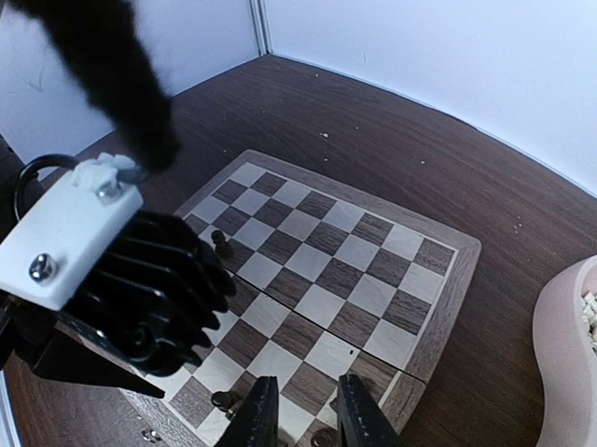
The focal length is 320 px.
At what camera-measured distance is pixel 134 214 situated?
0.071 m

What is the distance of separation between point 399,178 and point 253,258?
0.648ft

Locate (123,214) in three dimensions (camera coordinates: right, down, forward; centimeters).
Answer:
(-4.3, -0.1, 6.8)

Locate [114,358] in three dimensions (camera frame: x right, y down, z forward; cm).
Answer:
(-16.6, 12.1, 22.5)

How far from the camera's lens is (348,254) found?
10.56 inches

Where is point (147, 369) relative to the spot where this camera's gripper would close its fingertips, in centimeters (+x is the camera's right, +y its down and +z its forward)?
(-3.6, -2.1, -3.3)

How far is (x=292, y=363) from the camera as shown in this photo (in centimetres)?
21.0

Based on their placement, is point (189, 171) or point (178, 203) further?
point (189, 171)

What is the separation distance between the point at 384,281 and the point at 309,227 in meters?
0.086

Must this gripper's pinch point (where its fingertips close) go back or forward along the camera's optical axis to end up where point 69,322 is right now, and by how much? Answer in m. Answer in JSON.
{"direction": "back", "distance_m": 0.033}

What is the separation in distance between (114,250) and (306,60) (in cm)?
67.5

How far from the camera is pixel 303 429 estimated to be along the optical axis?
0.586ft

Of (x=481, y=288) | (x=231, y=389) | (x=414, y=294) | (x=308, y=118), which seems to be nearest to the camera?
(x=231, y=389)

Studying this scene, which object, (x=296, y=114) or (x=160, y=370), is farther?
(x=296, y=114)

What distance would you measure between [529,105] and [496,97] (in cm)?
5.3

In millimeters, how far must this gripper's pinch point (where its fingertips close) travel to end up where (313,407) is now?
120

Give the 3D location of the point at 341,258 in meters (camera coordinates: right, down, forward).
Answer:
(0.033, 0.032, 0.266)

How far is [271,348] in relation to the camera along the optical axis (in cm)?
22.0

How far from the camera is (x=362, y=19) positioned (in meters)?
0.485

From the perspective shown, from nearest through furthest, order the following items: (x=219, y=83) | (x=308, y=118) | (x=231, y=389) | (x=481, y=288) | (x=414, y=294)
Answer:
(x=231, y=389), (x=414, y=294), (x=481, y=288), (x=308, y=118), (x=219, y=83)

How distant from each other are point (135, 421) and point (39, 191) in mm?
211

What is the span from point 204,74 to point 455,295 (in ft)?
2.247

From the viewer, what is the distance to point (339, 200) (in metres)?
0.311

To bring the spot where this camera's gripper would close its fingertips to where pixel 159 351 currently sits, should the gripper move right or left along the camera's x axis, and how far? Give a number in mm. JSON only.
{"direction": "left", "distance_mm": 32}

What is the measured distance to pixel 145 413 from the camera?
189 mm

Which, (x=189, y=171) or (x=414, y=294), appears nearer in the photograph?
(x=414, y=294)

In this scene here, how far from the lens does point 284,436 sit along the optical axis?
177 millimetres
